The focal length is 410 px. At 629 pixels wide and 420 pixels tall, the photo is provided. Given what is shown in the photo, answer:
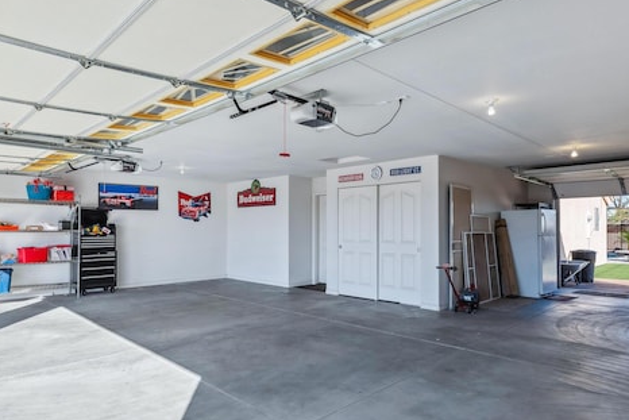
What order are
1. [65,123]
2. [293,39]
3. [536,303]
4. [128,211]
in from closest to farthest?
[293,39], [65,123], [536,303], [128,211]

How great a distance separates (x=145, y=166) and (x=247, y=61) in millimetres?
6527

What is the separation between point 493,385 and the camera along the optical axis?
3.55 meters

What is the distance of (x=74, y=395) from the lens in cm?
339

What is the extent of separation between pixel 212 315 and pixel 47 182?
4.86 m

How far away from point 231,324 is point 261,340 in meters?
1.00

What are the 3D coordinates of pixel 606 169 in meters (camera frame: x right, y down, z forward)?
(5.24, -0.71, 7.43)

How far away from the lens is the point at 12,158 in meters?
6.68

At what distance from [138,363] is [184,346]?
687 mm

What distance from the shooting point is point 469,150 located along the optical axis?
6613mm

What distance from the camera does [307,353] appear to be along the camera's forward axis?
4.51 metres

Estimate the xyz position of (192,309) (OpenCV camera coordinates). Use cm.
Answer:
(-207, 170, 693)

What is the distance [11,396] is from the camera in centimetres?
336

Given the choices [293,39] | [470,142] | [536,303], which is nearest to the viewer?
[293,39]

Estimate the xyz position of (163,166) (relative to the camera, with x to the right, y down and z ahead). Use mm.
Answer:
(-3076, -870, 8511)

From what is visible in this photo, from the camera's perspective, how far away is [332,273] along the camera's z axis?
854cm

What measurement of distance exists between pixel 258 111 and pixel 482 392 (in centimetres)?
341

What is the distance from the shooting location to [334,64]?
283 cm

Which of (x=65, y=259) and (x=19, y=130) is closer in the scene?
(x=19, y=130)

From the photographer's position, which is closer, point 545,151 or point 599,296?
point 545,151

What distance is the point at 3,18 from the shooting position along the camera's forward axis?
2176 millimetres

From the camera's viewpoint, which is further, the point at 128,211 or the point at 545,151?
the point at 128,211

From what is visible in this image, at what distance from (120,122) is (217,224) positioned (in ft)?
22.2
